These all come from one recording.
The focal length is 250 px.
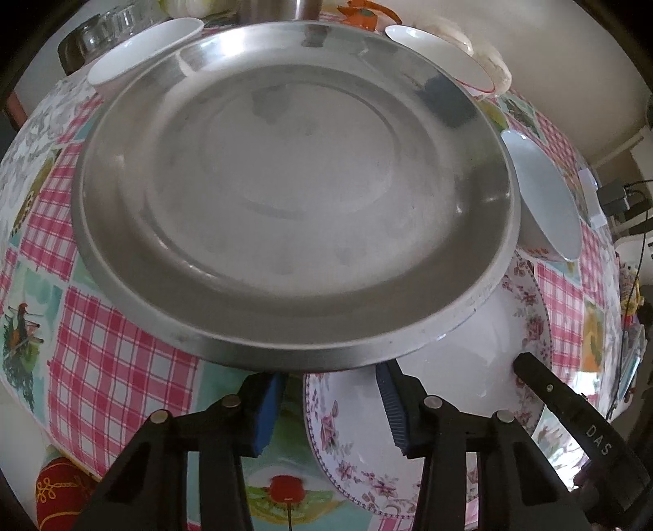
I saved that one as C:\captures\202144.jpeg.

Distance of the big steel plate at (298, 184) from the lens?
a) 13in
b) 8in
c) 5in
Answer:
c) 5in
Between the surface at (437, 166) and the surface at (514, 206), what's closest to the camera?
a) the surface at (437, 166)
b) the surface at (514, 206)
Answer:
b) the surface at (514, 206)
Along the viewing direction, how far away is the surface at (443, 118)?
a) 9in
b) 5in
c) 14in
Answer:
b) 5in
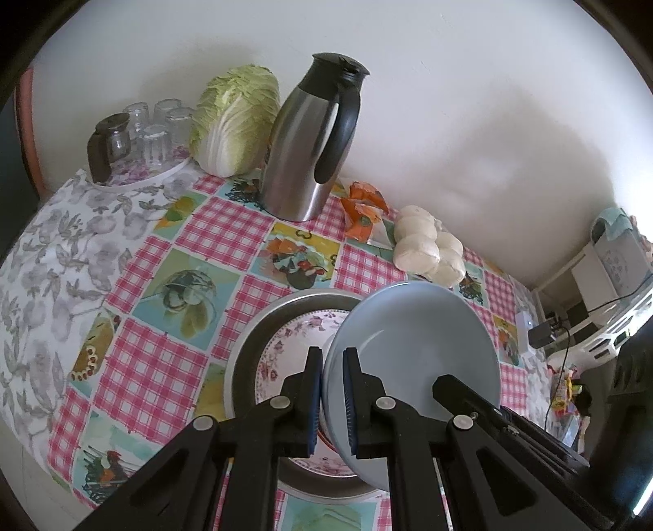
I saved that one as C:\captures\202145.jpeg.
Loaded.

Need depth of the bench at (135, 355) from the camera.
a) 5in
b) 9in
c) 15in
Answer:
b) 9in
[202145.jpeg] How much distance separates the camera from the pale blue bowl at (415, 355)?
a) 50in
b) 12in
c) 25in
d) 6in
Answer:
d) 6in
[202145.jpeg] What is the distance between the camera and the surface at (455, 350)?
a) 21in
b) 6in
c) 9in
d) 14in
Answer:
b) 6in
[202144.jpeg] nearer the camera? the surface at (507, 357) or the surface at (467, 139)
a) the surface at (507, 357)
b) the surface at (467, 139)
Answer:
b) the surface at (467, 139)
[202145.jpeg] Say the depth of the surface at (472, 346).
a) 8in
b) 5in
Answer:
b) 5in
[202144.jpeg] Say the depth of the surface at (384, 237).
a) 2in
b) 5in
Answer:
b) 5in
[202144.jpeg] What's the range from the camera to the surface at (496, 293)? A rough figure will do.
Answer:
6in.
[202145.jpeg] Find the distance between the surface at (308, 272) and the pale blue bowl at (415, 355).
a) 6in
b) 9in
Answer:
b) 9in
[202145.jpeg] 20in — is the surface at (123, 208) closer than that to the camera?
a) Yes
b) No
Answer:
a) Yes
